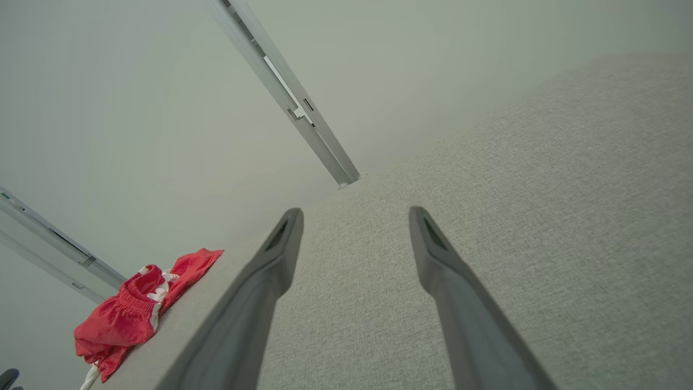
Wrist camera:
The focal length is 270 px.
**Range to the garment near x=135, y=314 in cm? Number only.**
44.6

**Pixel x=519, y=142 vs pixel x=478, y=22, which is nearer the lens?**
pixel x=519, y=142

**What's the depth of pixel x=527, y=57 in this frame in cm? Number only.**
60.8

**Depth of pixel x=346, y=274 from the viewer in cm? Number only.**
28.7

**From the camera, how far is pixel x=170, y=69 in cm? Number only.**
66.7

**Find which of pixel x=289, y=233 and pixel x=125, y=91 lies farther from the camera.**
pixel x=125, y=91

